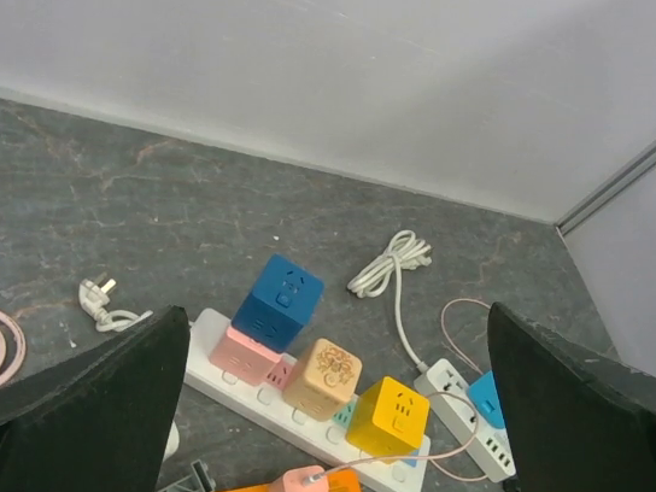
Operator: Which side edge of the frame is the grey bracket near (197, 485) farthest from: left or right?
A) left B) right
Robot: B
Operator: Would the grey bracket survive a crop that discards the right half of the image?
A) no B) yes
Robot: B
